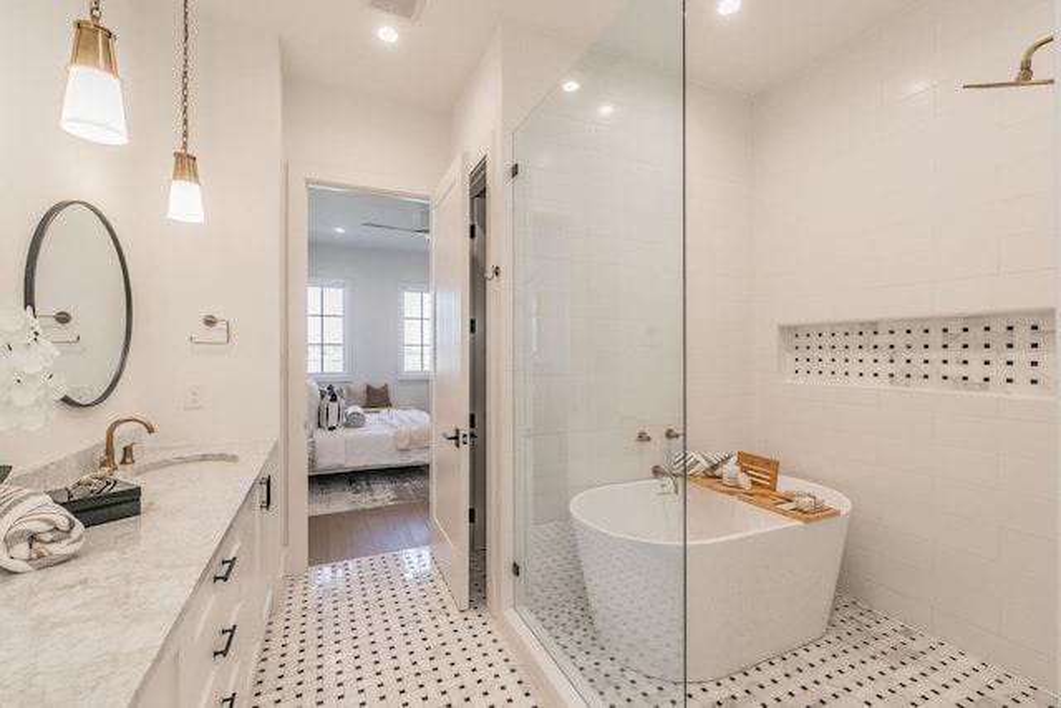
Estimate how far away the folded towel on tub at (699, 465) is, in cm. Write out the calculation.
Edges: (673, 458), (733, 458)
Physical span: about 34.6 cm
Span in pixels = 733 - 673 = 60 px
Focal length: about 460 px
Depth = focal length * physical span / span in pixels = 460 * 34.6 / 60 = 265.3 cm
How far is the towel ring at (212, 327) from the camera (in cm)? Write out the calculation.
Edges: (188, 338), (231, 338)
Physical span: about 20.6 cm
Span in pixels = 231 - 188 = 43 px
Depth = focal length * physical span / span in pixels = 460 * 20.6 / 43 = 220.4 cm
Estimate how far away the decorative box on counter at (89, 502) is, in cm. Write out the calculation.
Edges: (60, 505), (140, 486)
Physical span: about 21.4 cm
Span in pixels = sqrt((140 - 60)^2 + (505 - 486)^2) = 82 px
Depth = focal length * physical span / span in pixels = 460 * 21.4 / 82 = 120.0 cm
